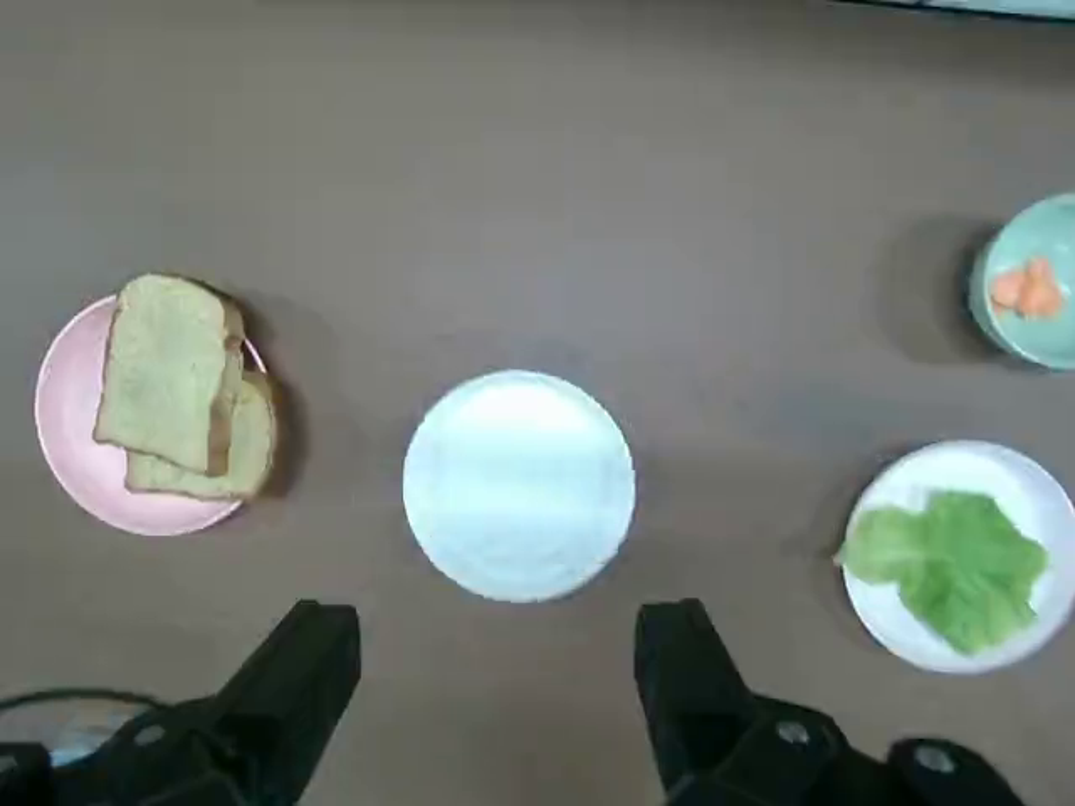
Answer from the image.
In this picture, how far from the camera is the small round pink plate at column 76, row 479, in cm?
Roughly 52.8 centimetres from the viewpoint.

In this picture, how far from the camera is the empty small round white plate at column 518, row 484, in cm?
Roughly 53.2 centimetres from the viewpoint.

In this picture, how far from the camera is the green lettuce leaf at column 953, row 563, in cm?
Roughly 51.5 centimetres from the viewpoint.

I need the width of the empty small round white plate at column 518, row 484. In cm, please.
The empty small round white plate at column 518, row 484: about 18.8 centimetres.

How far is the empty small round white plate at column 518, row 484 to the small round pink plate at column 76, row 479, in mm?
Roughly 363 millimetres.

